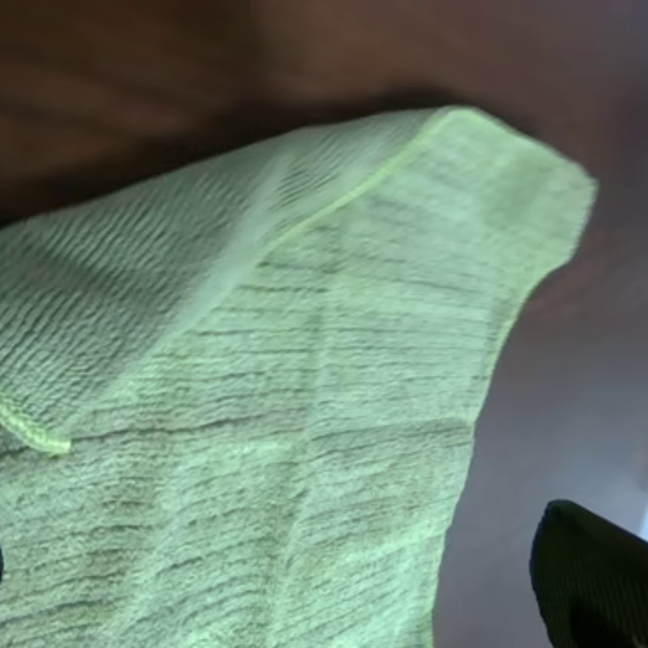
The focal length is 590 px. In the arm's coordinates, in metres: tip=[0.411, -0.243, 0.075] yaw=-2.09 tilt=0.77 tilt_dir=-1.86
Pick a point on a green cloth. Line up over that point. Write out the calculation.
Green cloth: at (180, 377)
Going straight down, the gripper lands at: (40, 387)
Error right in the picture: about 0.043 m
Error up in the picture: about -0.007 m
Picture right, in the arm's axes = (cos(yaw), sin(yaw)) = (cos(-2.09), sin(-2.09)) = (-0.496, -0.868)
Picture up, in the arm's axes = (-sin(yaw), cos(yaw)) = (0.868, -0.496)
Move = error right * picture right + error up * picture up = 0.043 * (-0.496, -0.868) + (-0.007) * (0.868, -0.496) = (-0.027, -0.034) m
New position = tip + move = (0.411, -0.243) + (-0.027, -0.034) = (0.384, -0.277) m
Length of the move = sqrt((-0.027)^2 + (-0.034)^2) = 0.043 m
Lined up before the move (within 0.02 m)? 0.043 >= 0.02, so no
